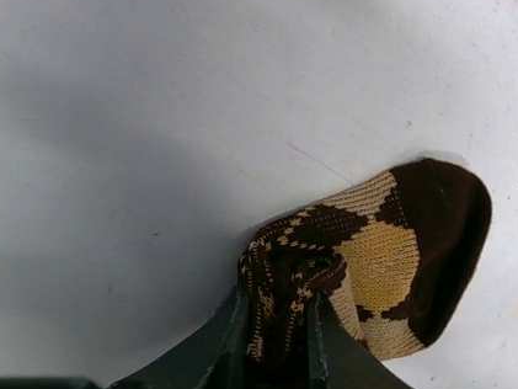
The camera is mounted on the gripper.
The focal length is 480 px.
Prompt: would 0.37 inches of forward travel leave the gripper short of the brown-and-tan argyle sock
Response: yep

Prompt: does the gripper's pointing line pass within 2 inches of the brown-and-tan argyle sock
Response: yep

